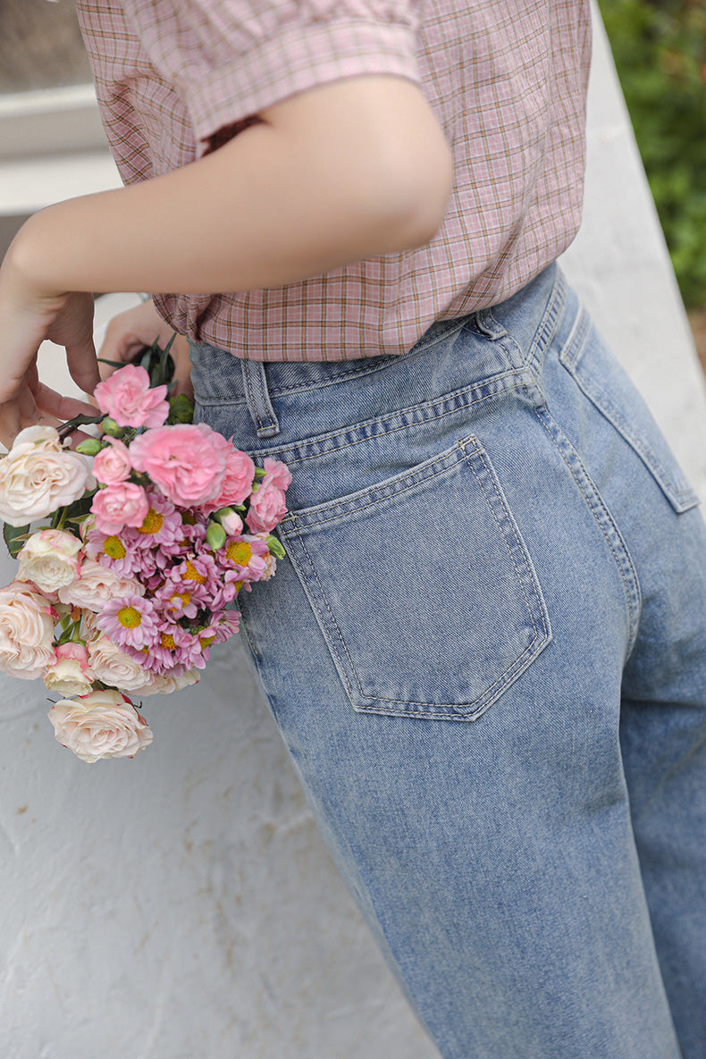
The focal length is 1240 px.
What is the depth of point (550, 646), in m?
0.749
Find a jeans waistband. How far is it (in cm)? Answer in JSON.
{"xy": [327, 374], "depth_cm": 72.1}
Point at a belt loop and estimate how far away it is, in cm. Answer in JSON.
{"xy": [258, 399], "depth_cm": 72.6}
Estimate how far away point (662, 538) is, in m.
0.825
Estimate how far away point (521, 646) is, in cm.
74.1
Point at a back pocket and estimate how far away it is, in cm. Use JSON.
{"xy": [424, 588], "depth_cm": 73.4}
